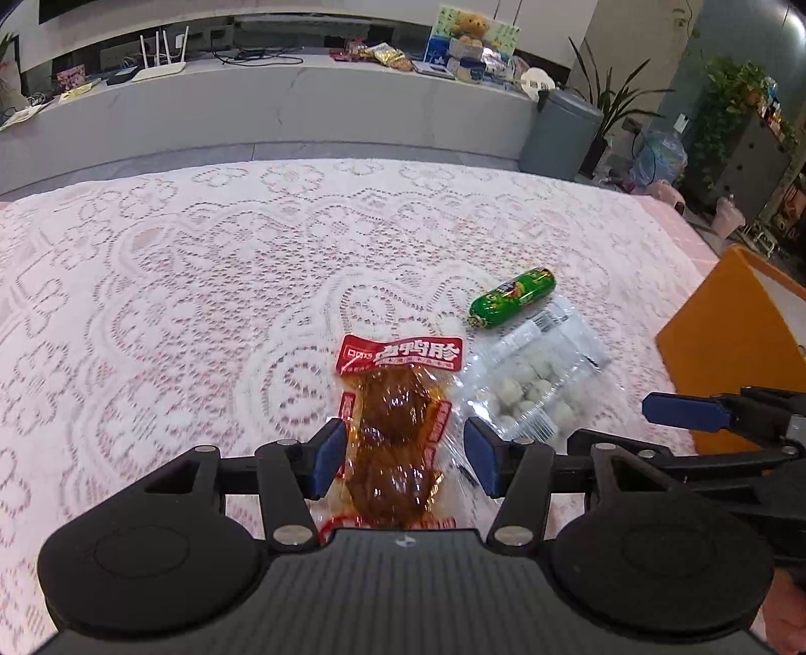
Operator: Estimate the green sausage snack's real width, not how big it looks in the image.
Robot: The span of the green sausage snack from edge to edge is 2 cm.
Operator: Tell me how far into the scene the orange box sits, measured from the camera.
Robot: The photo places the orange box at a depth of 20 cm.
